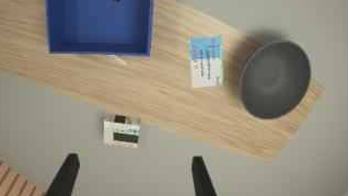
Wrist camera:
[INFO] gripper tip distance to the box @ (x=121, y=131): 26 centimeters
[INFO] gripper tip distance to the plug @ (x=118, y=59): 23 centimeters
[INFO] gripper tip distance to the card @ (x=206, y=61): 25 centimeters
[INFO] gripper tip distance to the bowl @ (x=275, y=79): 33 centimeters
